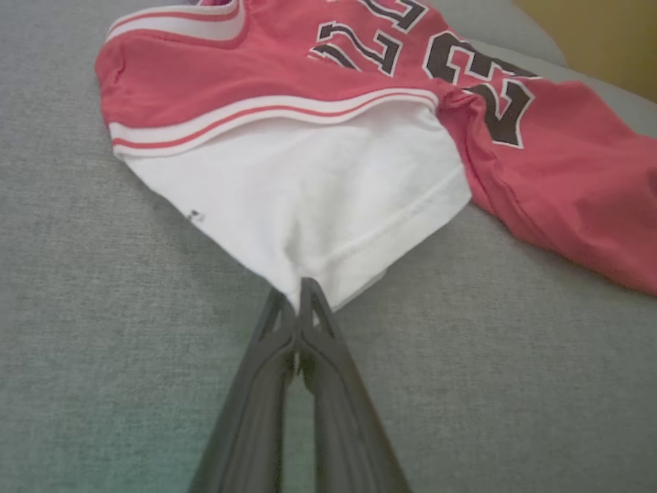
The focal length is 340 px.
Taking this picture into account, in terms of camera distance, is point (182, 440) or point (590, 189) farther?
point (590, 189)

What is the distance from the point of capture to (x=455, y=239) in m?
0.172

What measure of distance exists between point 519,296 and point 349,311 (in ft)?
0.290

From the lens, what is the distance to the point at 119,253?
11.8 cm

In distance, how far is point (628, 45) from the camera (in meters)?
0.624

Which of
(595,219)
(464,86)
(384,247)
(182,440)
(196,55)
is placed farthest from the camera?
(464,86)

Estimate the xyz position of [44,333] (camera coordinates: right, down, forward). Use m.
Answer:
(-0.094, 0.029, 0.098)

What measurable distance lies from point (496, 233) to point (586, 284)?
55 mm

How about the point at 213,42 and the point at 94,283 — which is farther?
the point at 213,42

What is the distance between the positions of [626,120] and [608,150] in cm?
17.1

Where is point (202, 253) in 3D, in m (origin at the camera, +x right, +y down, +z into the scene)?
(-0.050, 0.002, 0.128)

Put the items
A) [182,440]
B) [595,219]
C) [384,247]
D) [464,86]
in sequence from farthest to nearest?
[464,86] → [595,219] → [384,247] → [182,440]

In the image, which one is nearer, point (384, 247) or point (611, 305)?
point (384, 247)

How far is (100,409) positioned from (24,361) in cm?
2.9

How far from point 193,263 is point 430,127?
0.124 m

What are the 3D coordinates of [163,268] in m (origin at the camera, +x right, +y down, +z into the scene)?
(-0.062, 0.008, 0.121)

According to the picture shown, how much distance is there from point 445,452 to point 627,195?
0.548 ft

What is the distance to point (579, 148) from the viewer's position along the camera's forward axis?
0.741ft

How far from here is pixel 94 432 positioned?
0.301 ft

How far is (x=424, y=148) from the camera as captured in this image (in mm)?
160

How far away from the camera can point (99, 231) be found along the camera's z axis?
0.393ft

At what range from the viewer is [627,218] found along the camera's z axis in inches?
7.46

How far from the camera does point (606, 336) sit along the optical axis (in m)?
0.172
